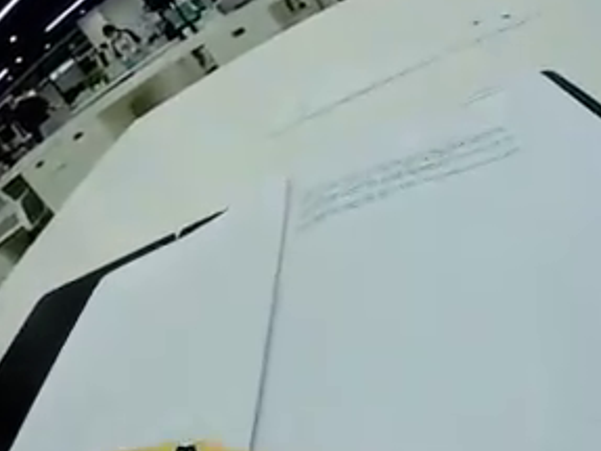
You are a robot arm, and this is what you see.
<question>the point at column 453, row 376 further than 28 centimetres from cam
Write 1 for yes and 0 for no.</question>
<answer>0</answer>
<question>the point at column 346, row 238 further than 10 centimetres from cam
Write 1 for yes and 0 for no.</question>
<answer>1</answer>
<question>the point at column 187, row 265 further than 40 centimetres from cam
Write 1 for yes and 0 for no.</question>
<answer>0</answer>
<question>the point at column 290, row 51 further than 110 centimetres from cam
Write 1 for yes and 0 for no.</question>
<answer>0</answer>
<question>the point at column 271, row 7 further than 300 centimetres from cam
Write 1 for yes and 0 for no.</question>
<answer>0</answer>
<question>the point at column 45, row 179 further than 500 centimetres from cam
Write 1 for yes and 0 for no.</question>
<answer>0</answer>
